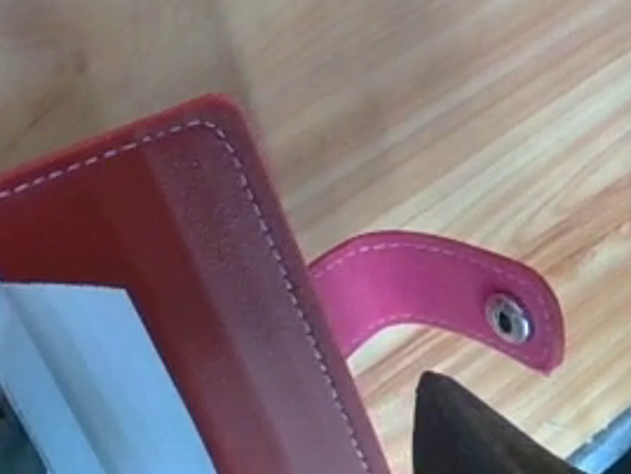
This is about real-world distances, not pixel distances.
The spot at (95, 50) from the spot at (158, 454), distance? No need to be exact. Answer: 82 millimetres
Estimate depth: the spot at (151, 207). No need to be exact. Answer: 151 millimetres
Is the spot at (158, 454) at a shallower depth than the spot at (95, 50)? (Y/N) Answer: Y
